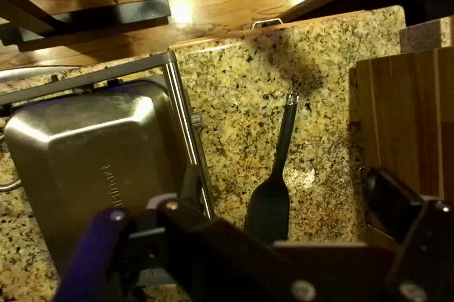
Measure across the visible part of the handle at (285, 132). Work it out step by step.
Actual size ≈ 17.7 cm
Edges: (277, 175), (294, 91)
Apparent size = √((294 - 277)² + (175 - 91)²) = 86 px
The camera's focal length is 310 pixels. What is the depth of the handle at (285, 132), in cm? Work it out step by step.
Distance = focal length · actual size / apparent size = 310 · 17.7 / 86 = 63.8 cm
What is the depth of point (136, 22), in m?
1.355
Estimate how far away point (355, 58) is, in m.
0.650
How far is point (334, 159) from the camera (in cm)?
67.9
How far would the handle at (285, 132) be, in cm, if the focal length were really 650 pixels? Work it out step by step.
Distance = focal length · actual size / apparent size = 650 · 17.7 / 86 = 133.8 cm
